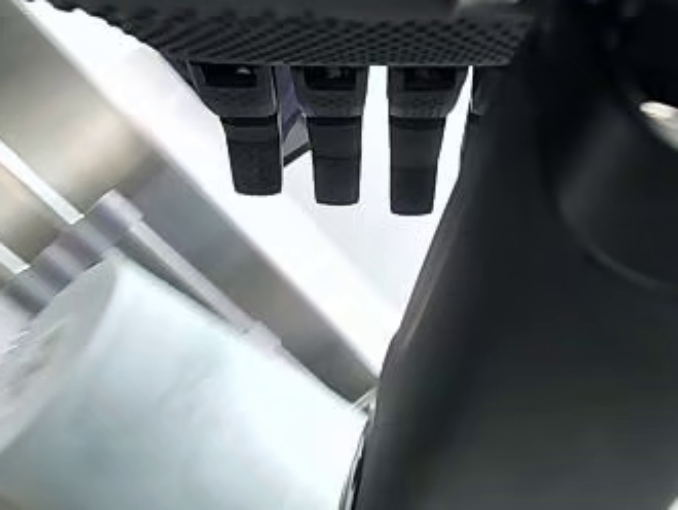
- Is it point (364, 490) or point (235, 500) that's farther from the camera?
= point (235, 500)
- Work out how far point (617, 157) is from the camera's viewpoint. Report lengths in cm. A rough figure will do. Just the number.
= 4
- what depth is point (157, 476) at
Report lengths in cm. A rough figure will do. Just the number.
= 18
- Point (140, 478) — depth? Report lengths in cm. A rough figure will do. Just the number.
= 18
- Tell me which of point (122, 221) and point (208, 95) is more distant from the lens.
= point (122, 221)
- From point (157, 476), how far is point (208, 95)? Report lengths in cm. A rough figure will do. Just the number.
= 12
